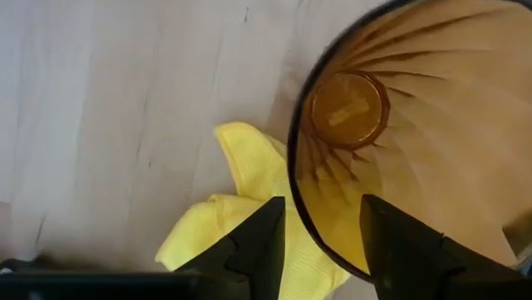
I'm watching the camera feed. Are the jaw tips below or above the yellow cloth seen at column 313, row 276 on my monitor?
Above
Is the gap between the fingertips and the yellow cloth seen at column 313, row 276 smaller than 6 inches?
Yep
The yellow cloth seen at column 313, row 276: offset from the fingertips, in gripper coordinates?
Right: 0.2 inches, then down: 2.9 inches, then forward: 2.0 inches
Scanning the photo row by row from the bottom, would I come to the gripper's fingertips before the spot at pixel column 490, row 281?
Nope
